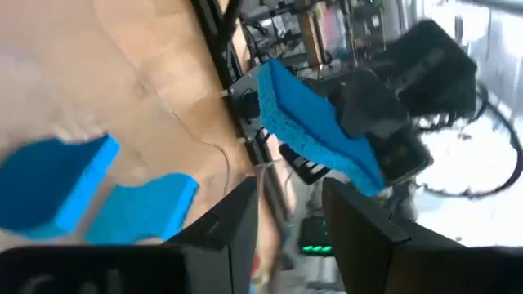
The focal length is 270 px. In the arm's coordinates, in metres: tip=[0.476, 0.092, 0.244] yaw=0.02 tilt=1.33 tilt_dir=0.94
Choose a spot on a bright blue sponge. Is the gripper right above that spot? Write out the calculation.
Bright blue sponge: at (298, 113)
Going straight down, the gripper lands at: (74, 219)
Offset right in the picture ≈ 0.020 m
Offset up in the picture ≈ 0.054 m
Picture right, in the arm's axes = (cos(yaw), sin(yaw)) = (cos(0.02), sin(0.02)) = (1.000, 0.020)
Picture up, in the arm's axes = (-sin(yaw), cos(yaw)) = (-0.020, 1.000)
Move = offset right × picture right + offset up × picture up = 0.020 × (1.000, 0.020) + 0.054 × (-0.020, 1.000) = (0.019, 0.054) m
Goal = tip + move = (0.476, 0.092) + (0.019, 0.054) = (0.495, 0.146) m
Length of the move = √(0.019² + 0.054²) = 0.057 m
Lined up (within 0.02 m)? 0.057 ≥ 0.02, so no
